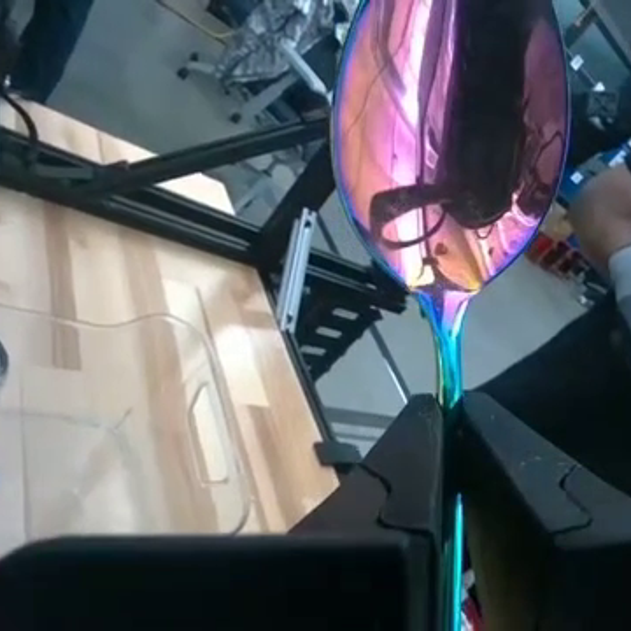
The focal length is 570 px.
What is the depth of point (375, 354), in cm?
239.9
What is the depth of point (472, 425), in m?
0.090
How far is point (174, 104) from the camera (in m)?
3.017
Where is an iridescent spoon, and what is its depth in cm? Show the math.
Location: (451, 107)
Opposite edges: (351, 214), (544, 214)
Apparent size = 544 - 351 = 193 px
Actual size ~ 3.6 cm
Depth = focal length * actual size / apparent size = 570 * 3.6 / 193 = 10.6 cm
